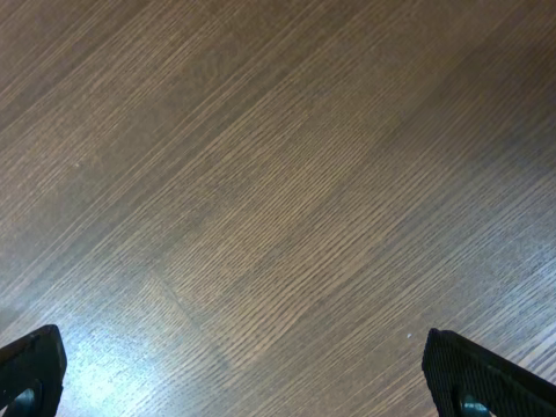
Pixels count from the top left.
How far back from the lens is pixel [379, 83], in cm? Answer in JSON.
=> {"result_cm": 28.0}
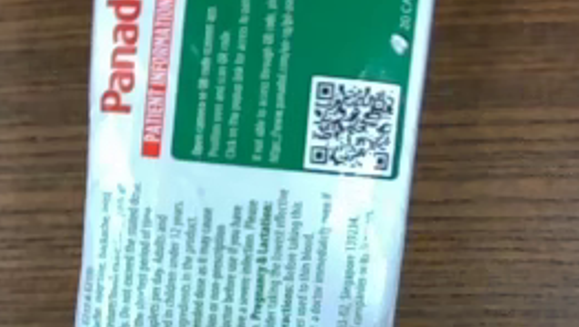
How far back from the lens is pixel [111, 122], in cm? Answer in JSON.
=> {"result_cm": 10.4}
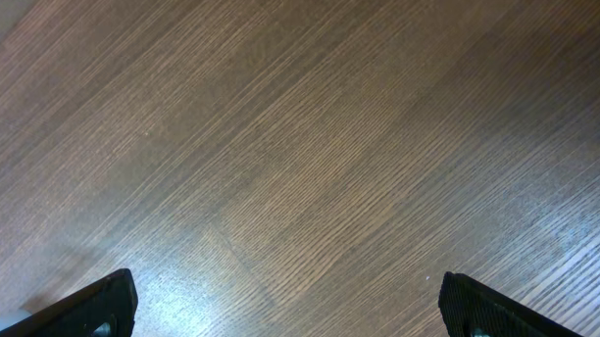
How far back from the lens is pixel [352, 145], in cm? Answer in JSON.
=> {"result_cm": 27.7}
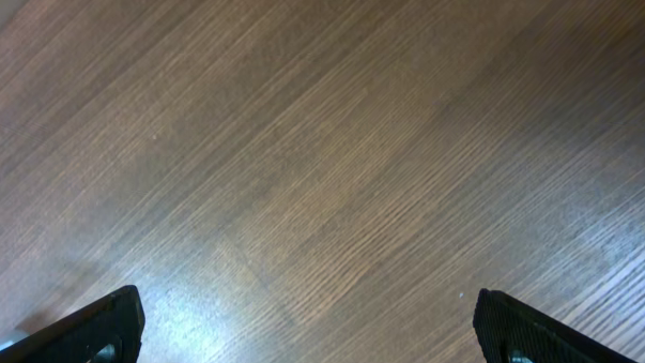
How far back from the lens is pixel [477, 353], in cm? Answer in JSON.
=> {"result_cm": 26.4}
